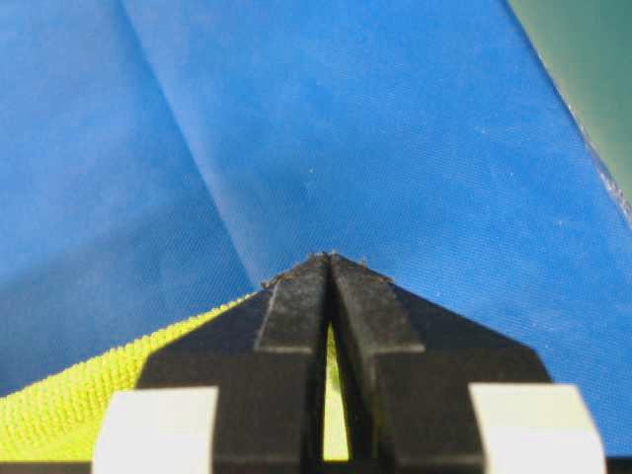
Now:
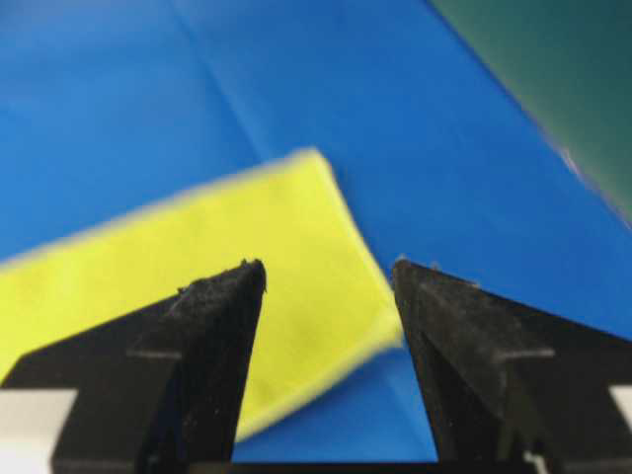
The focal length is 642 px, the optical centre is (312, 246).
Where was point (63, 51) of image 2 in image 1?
out of view
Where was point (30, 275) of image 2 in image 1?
out of view
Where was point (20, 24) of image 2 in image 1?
out of view
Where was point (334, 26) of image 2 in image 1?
out of view
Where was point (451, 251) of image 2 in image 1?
hidden
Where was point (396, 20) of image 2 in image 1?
out of view
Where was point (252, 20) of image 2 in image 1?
out of view
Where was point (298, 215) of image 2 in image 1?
hidden
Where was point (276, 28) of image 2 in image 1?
out of view
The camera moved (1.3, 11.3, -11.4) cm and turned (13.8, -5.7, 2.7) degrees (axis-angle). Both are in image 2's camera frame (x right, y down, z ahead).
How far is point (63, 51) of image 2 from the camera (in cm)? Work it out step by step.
Same point in image 1: out of view, so can't triangulate
Depth: about 48.6 cm
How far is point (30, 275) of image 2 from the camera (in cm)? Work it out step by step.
Same point in image 1: out of view, so can't triangulate
Depth: about 37.3 cm
